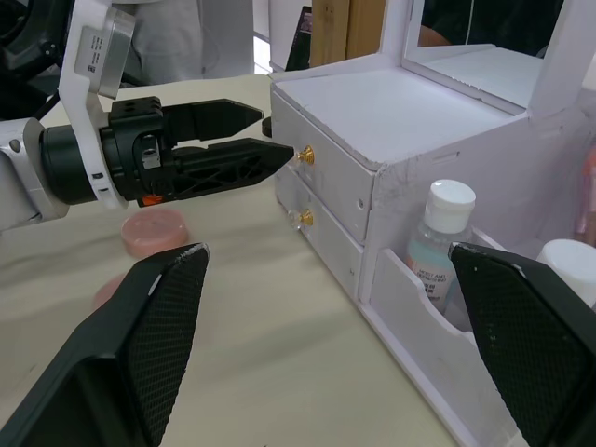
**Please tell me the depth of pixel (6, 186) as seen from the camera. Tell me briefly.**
It's 193 mm away.

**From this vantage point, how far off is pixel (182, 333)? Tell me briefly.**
82 mm or so.

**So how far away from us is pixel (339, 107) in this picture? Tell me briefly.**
262 mm from the camera.

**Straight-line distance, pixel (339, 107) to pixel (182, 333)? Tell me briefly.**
About 217 mm, straight-line.

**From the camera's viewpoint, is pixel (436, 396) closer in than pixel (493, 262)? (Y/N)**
N

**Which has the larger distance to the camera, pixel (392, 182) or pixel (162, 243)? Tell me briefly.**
It would be pixel (162, 243).

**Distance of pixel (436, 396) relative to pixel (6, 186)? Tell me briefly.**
I'd say 259 mm.

